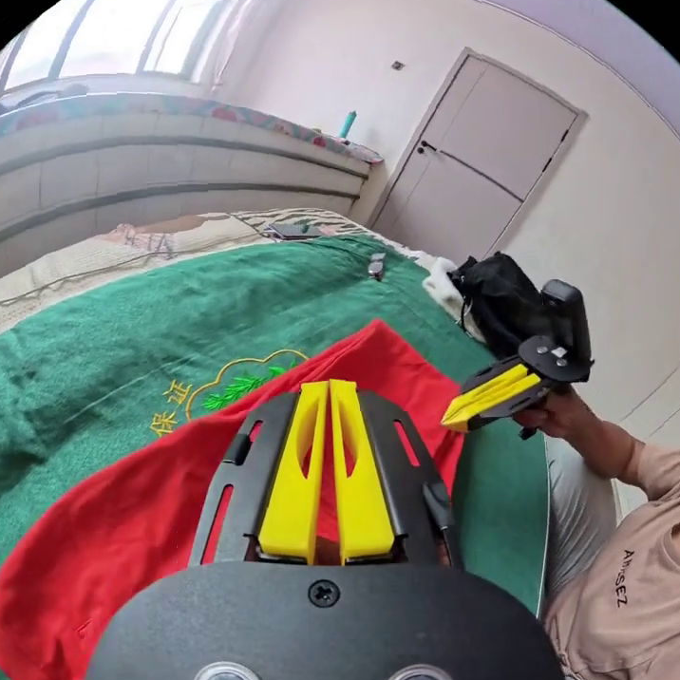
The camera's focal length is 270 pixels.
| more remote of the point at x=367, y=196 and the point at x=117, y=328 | The point at x=367, y=196 |
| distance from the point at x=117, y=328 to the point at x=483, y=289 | 29.1 inches |
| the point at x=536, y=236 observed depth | 72.5 inches |
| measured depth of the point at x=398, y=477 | 2.9 inches |
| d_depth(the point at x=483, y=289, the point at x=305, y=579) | 23.1 inches |
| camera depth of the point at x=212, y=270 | 16.2 inches |
